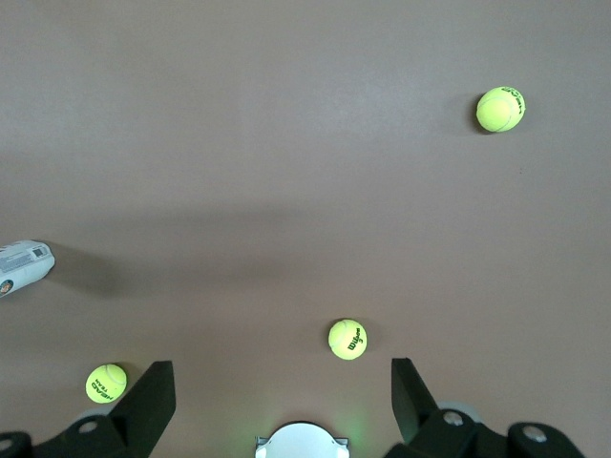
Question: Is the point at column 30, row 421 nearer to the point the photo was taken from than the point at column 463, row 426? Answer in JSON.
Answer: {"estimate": false}

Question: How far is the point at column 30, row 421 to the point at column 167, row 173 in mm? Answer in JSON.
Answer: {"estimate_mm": 608}

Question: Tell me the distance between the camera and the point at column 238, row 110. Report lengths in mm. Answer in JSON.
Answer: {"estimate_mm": 614}

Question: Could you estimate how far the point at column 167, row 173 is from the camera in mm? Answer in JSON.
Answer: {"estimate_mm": 640}

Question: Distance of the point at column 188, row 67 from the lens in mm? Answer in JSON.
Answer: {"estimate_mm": 600}

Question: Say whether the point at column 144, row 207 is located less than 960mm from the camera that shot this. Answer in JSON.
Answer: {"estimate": true}

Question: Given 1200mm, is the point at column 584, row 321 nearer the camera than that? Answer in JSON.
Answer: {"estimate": true}

